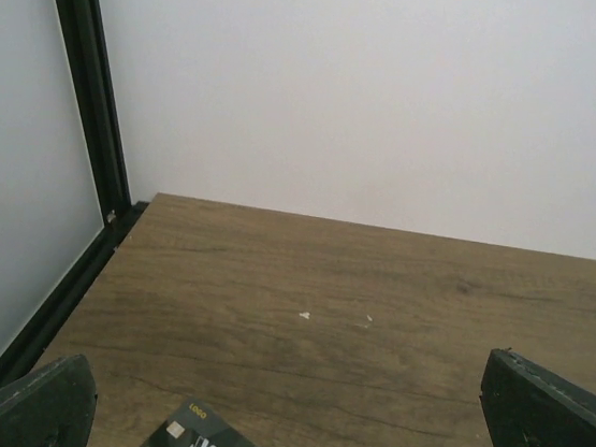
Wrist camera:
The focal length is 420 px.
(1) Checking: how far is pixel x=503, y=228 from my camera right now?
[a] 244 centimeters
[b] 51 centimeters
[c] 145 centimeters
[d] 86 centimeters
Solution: [b] 51 centimeters
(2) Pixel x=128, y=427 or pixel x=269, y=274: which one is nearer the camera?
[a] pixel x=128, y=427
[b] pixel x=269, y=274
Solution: [a] pixel x=128, y=427
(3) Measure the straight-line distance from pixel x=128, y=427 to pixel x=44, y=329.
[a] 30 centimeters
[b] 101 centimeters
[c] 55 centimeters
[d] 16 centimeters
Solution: [d] 16 centimeters
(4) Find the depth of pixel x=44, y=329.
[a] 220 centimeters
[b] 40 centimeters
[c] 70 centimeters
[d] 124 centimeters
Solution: [b] 40 centimeters
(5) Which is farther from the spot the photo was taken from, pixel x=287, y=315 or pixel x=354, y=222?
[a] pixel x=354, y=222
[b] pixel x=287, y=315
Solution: [a] pixel x=354, y=222
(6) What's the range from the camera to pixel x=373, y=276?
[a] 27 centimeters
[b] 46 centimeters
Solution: [b] 46 centimeters
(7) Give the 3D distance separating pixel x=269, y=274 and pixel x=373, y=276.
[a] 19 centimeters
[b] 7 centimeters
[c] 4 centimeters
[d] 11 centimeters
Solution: [d] 11 centimeters
